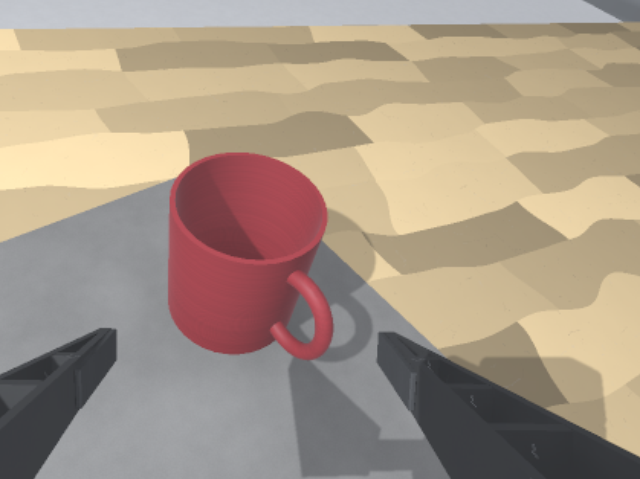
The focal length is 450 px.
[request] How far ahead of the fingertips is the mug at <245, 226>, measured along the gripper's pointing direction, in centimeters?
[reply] About 19 centimeters.
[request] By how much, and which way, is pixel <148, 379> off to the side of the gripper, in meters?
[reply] It's 0.06 meters left.
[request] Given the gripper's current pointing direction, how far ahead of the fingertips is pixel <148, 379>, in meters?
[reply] Close to 0.12 meters.
